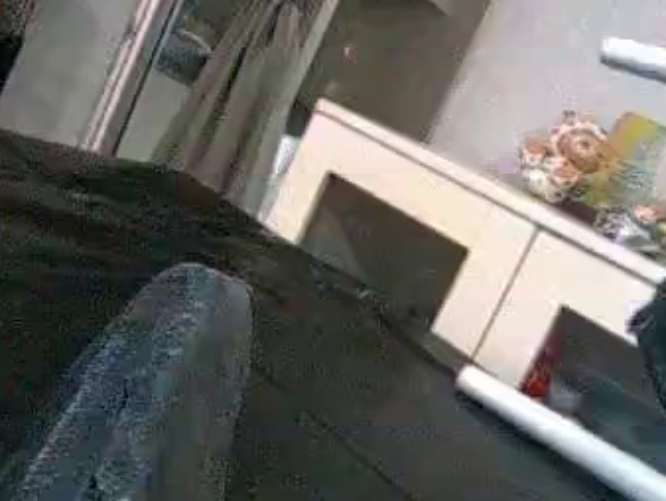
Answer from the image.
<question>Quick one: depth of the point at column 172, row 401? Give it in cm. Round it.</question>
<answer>Around 8 cm.</answer>
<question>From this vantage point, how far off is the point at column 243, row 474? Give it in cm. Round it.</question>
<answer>It's roughly 42 cm from the lens.</answer>
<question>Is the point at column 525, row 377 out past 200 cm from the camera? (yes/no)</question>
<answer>no</answer>
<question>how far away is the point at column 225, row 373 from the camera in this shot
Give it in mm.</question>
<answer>About 90 mm.</answer>
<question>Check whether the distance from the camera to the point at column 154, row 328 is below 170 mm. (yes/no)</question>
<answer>yes</answer>
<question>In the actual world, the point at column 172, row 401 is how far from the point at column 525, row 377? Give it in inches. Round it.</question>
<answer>Somewhere around 29 in.</answer>
